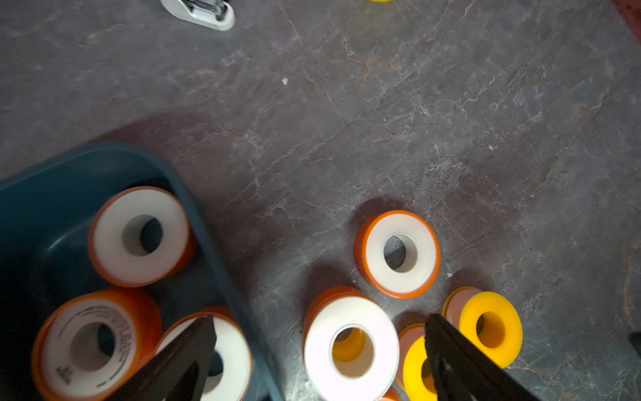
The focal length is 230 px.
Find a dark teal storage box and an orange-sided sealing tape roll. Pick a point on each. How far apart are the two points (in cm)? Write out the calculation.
Dark teal storage box: at (52, 199), depth ≈ 15.7 cm
Orange-sided sealing tape roll: at (128, 266), depth ≈ 16.9 cm
Difference across the image ≈ 6.3 cm
Depth difference = 16.9 − 15.7 = 1.2 cm
Distance = √(difference across the image² + depth difference²) = √(6.3² + 1.2²) = 6.4 cm
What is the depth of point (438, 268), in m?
0.195
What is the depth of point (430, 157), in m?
0.239
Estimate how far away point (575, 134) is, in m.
0.261
